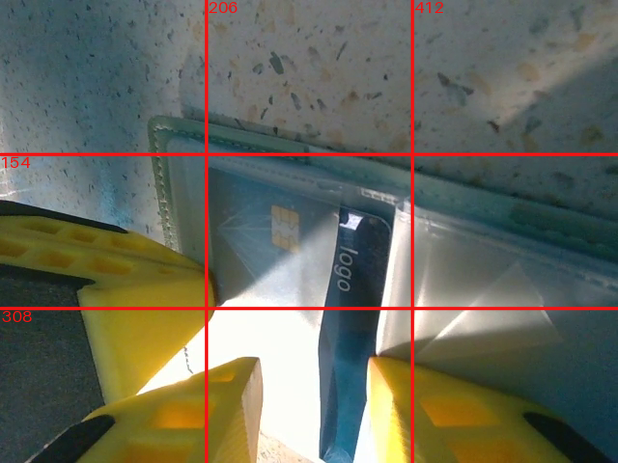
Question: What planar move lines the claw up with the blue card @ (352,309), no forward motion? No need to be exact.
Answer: It needs 1cm to the right and 2cm up.

